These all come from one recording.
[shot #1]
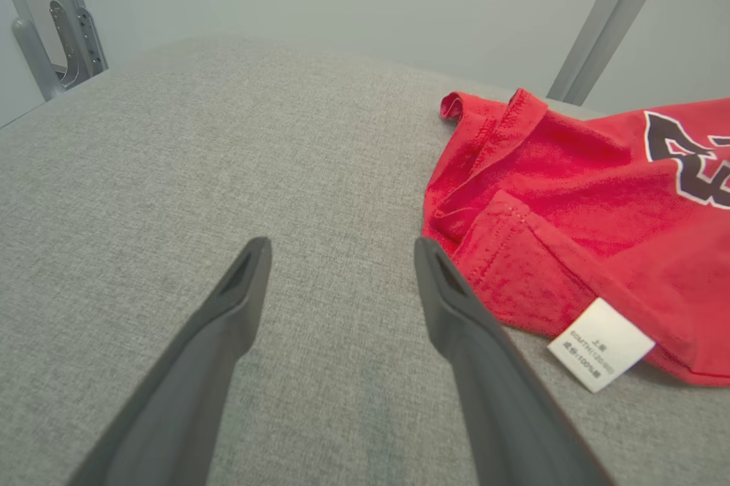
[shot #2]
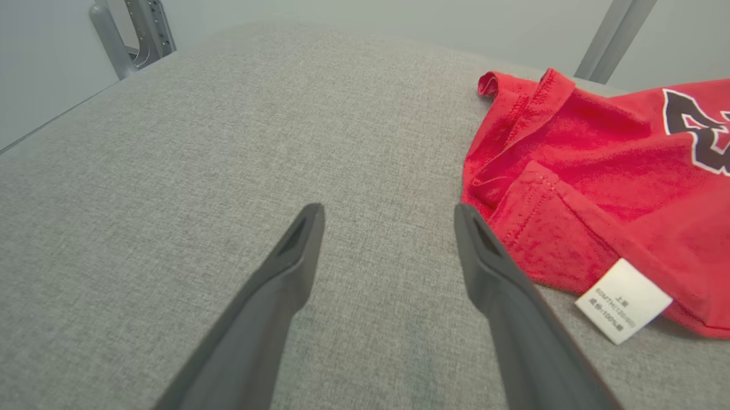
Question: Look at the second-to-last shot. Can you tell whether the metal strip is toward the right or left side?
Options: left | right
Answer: right

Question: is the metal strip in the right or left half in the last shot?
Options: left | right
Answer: right

